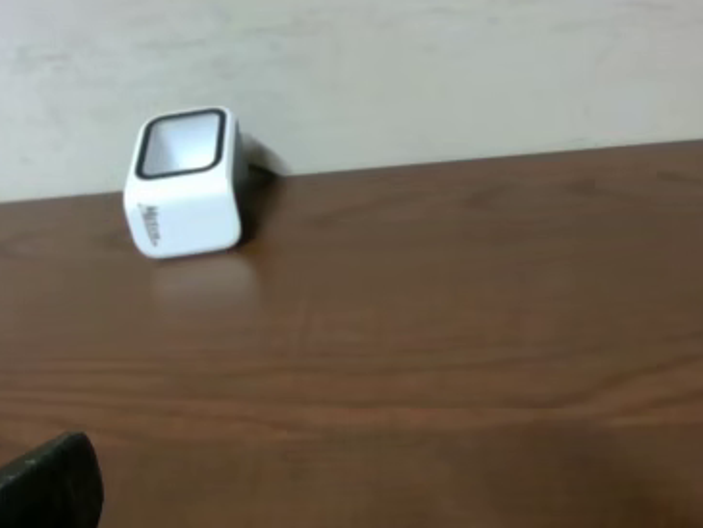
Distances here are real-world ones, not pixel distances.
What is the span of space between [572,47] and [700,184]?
0.159 meters

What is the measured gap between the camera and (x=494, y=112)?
567 millimetres

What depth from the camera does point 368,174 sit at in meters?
0.607

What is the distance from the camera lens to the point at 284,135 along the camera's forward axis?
611mm

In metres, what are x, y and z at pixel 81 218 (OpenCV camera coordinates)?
(-0.260, -0.044, 0.629)

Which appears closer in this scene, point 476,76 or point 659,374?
point 659,374

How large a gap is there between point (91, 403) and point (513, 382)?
0.248 m

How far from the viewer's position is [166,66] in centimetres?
59.2

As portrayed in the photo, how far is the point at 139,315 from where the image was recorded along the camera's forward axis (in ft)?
1.513

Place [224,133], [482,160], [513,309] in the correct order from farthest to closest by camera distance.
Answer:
[482,160], [224,133], [513,309]

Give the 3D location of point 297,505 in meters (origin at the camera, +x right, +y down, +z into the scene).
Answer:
(-0.025, 0.112, 0.294)

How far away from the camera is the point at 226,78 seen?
0.588 meters

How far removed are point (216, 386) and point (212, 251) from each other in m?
0.170

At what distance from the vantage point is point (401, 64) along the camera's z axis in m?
0.556

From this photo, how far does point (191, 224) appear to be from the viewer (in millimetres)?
501

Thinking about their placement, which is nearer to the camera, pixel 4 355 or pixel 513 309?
pixel 513 309

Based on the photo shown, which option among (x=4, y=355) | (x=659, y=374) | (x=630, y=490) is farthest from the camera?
(x=4, y=355)

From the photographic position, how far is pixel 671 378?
318mm

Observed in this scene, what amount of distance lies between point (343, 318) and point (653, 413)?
196 mm

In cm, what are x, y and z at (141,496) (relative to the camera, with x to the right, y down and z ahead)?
(-10.3, 11.4, 31.7)

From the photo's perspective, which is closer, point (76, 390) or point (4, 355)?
point (76, 390)

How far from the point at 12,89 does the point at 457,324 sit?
0.506 meters

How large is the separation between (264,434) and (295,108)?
34.9 centimetres
